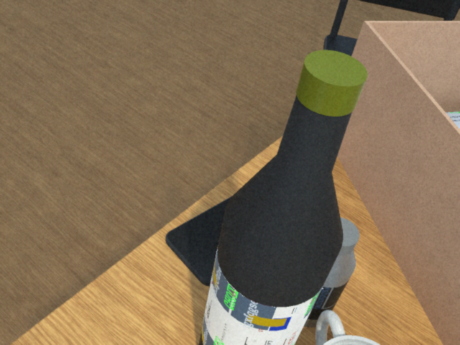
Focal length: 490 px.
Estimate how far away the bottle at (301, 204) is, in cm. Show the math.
Physical size ≈ 6.2 cm
Edges: (237, 191), (338, 212)
Size in pixels = √((338 - 237)² + (212 - 191)²) = 103 px
Distance from the camera = focal length · physical size / size in pixels = 490 · 6.2 / 103 = 29.5 cm
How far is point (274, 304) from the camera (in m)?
0.305
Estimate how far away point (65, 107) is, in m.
2.095
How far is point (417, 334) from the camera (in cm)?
47.8
